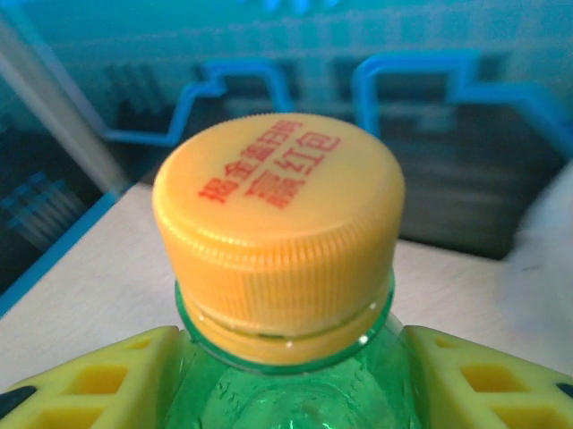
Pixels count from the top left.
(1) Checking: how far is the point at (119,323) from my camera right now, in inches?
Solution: 23 inches
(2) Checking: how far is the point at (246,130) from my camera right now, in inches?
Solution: 3 inches
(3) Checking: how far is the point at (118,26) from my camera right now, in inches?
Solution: 20 inches
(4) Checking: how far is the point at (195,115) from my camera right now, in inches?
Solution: 22 inches
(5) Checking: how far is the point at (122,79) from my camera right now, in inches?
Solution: 23 inches
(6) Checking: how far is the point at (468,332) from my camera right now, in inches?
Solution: 17 inches
